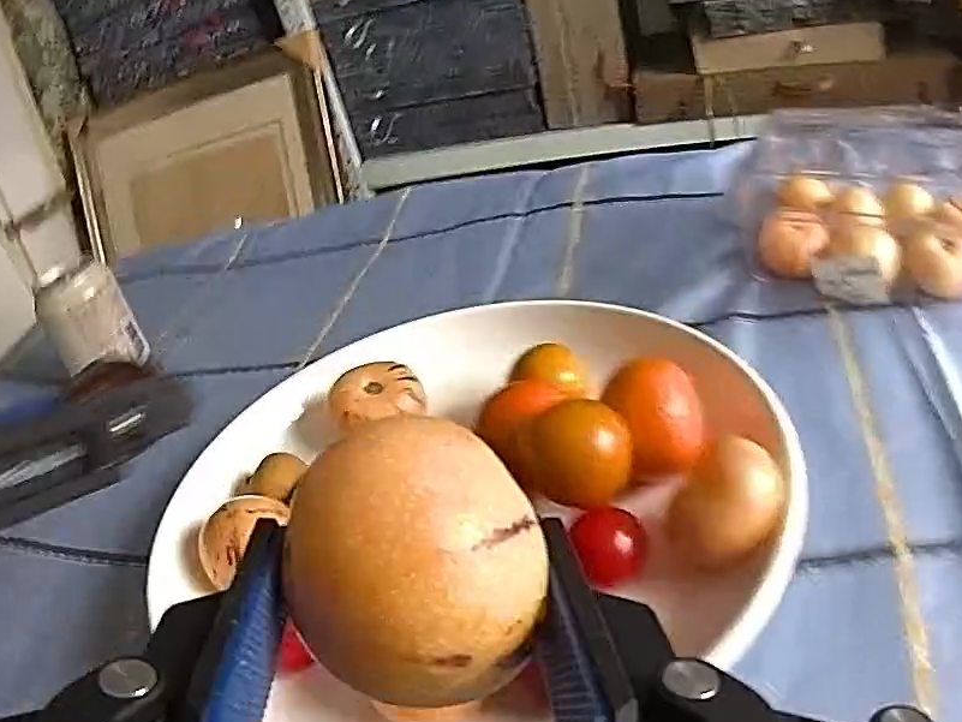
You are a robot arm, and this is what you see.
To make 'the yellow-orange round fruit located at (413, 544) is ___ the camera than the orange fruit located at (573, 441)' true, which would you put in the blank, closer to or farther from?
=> closer to
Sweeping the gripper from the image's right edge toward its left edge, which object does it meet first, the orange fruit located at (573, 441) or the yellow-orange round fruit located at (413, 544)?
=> the orange fruit
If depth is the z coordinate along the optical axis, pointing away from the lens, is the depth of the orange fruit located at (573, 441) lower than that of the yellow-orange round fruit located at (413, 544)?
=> no
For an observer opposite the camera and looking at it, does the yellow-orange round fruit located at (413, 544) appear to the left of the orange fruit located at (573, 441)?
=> no
